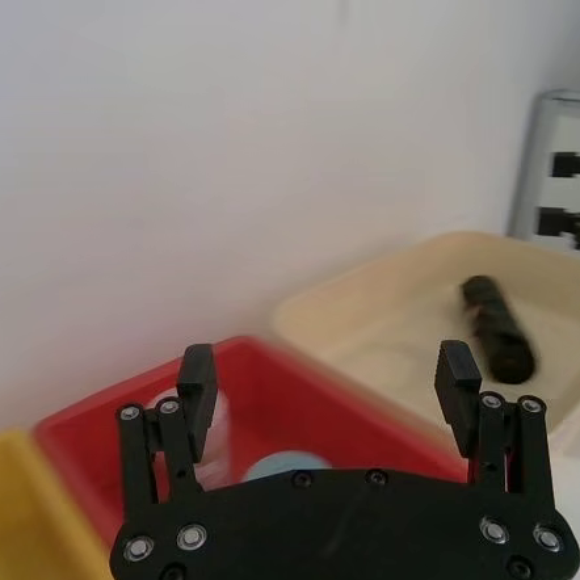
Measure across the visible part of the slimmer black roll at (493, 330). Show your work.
Real size ≈ 4.5 cm
Opposite edges: (477, 337), (516, 322)
Apparent size = √((516 - 477)² + (337 - 322)²) = 42 px
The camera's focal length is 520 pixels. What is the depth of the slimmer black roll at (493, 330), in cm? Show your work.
Depth = focal length · real size / apparent size = 520 · 4.5 / 42 = 55.7 cm
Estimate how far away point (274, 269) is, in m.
0.505
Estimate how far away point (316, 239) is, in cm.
53.6
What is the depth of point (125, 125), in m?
0.352
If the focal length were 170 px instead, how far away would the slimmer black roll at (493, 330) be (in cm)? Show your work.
Depth = focal length · real size / apparent size = 170 · 4.5 / 42 = 18.2 cm
